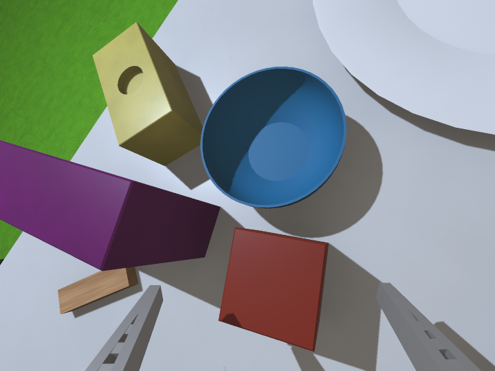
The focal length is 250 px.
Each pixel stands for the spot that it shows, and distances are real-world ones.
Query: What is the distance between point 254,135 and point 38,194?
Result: approximately 13cm
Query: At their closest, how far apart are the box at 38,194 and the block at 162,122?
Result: approximately 2cm
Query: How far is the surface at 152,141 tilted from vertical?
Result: approximately 0 deg
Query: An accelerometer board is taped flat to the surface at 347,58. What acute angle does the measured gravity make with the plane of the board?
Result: approximately 83 deg
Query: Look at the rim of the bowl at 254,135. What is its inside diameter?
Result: approximately 9cm
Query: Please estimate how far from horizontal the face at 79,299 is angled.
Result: approximately 0 deg
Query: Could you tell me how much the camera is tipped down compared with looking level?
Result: approximately 68 deg
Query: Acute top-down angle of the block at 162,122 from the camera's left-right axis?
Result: approximately 65 deg
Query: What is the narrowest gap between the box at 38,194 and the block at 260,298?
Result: approximately 3cm
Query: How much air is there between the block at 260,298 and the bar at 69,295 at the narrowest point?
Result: approximately 9cm
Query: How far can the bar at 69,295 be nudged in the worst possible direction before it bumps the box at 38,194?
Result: approximately 2cm
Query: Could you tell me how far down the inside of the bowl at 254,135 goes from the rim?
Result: approximately 3cm
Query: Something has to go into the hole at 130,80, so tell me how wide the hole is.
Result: approximately 2cm
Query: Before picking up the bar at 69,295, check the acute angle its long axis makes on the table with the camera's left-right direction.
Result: approximately 21 deg
